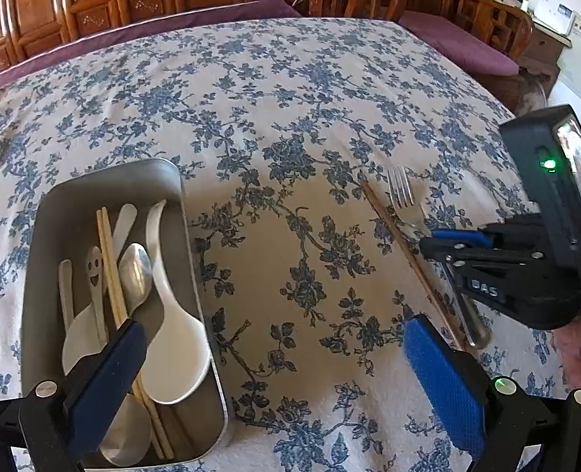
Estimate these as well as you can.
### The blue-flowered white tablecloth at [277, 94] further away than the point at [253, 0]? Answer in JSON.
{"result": false}

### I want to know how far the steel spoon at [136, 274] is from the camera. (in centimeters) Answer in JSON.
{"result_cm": 20.3}

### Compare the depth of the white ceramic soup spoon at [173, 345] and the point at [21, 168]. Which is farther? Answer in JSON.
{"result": "point at [21, 168]"}

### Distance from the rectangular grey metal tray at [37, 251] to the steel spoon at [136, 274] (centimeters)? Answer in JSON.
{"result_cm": 8.2}

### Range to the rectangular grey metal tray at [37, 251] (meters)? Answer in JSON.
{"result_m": 0.180}

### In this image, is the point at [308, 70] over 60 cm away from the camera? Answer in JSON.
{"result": false}

